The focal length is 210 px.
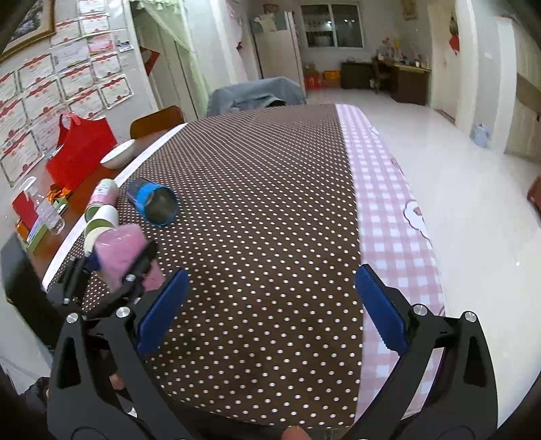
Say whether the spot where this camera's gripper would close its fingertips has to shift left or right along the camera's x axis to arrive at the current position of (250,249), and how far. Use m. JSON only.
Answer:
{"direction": "left", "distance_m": 0.028}

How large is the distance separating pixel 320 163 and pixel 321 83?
4516 millimetres

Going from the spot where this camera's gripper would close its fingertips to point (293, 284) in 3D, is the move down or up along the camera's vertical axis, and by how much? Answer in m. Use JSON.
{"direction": "down", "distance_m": 0.043}

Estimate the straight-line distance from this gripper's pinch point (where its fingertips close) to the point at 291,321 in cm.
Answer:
9.0

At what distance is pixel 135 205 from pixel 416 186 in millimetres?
1638

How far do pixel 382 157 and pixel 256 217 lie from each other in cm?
27.3

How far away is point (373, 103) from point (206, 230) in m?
3.523

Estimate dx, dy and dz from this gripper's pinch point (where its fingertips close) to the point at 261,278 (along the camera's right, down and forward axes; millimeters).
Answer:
(-13, 40, 95)

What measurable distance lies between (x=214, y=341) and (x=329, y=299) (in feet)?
0.408

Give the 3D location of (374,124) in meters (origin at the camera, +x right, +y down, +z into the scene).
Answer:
(1.245, -1.032, 2.164)

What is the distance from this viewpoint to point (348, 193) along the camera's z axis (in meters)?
0.296

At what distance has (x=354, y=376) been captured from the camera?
0.125 metres

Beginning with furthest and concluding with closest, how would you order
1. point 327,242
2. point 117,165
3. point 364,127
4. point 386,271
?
point 117,165 → point 364,127 → point 327,242 → point 386,271

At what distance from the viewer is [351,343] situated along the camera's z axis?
151 mm

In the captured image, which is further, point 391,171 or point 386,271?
point 391,171

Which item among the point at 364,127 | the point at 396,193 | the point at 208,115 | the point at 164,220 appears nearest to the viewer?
the point at 396,193

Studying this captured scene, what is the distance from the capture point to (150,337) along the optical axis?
0.205 ft

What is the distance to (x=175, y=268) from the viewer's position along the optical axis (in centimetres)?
25.3

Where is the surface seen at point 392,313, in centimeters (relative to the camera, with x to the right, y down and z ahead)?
(5.0, 4.3, 6.8)

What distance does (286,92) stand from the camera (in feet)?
2.872

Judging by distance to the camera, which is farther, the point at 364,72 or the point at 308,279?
the point at 364,72

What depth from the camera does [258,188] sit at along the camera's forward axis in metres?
0.350

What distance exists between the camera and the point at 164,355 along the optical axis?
0.161 meters

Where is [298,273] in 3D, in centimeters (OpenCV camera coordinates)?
(2.9, 7.0, 22.1)

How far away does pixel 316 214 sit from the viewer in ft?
0.926

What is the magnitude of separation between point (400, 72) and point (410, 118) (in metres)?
1.050

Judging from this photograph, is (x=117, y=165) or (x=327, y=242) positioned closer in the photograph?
(x=327, y=242)
